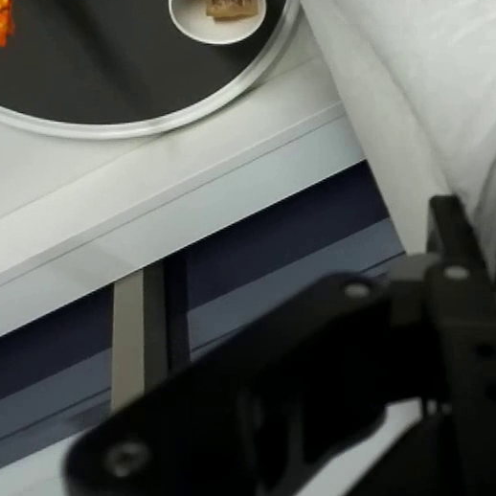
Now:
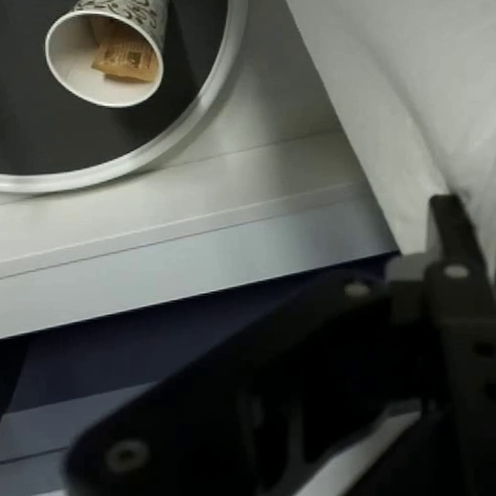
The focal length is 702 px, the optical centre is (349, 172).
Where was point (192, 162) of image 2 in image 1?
[287, 72]
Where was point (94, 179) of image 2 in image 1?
[211, 107]
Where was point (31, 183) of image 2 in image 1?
[161, 123]
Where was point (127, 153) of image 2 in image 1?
[234, 78]
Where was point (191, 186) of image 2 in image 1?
[293, 93]
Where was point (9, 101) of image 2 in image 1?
[129, 59]
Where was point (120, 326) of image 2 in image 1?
[255, 223]
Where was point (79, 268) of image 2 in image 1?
[223, 182]
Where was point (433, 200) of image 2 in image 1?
on the gripper
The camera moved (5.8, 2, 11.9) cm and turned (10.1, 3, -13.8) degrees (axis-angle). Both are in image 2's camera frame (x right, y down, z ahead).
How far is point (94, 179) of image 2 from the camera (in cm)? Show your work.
Same point in image 1: (211, 107)
Lens distortion: small
Corrected for the turn = (211, 107) rotated by (-10.1, -3, 13.8) degrees = (178, 194)
Shift in x = 178 - 94 = 84 px
Pixels from centre = 178 - 349 = -171 px
Depth = (focal length * move right - pixels from centre * move ahead) / shift = (702 * 5.8 - (-171) * 11.9) / 84 = (4071.6 - (-2034.9)) / 84 = 6106.5 / 84 = 72.7 cm
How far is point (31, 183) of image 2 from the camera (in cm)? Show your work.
Same point in image 1: (161, 123)
Lens distortion: small
Corrected for the turn = (161, 123) rotated by (-10.1, -3, 13.8) degrees = (124, 197)
Shift in x = 124 - 31 = 93 px
Pixels from centre = 124 - 349 = -225 px
Depth = (focal length * move right - pixels from centre * move ahead) / shift = (702 * 5.8 - (-225) * 11.9) / 93 = (4071.6 - (-2677.5)) / 93 = 6749.1 / 93 = 72.6 cm
